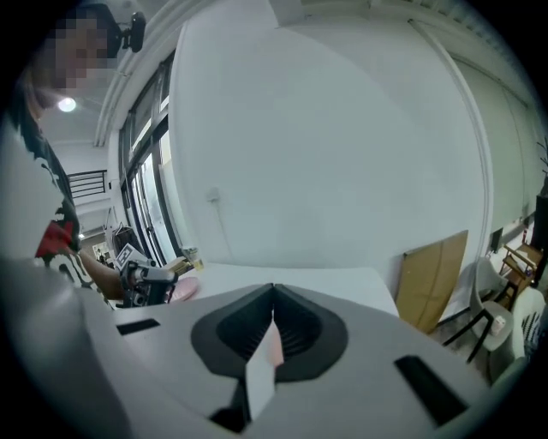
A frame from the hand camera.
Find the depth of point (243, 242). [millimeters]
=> ~834 mm.
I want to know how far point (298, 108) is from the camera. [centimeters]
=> ~54.0 cm.
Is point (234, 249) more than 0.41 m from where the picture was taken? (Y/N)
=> Y.
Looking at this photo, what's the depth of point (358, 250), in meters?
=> ~0.613 m.
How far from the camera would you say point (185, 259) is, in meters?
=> ~1.015 m.
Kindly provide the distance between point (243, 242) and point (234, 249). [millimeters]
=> ~112 mm.
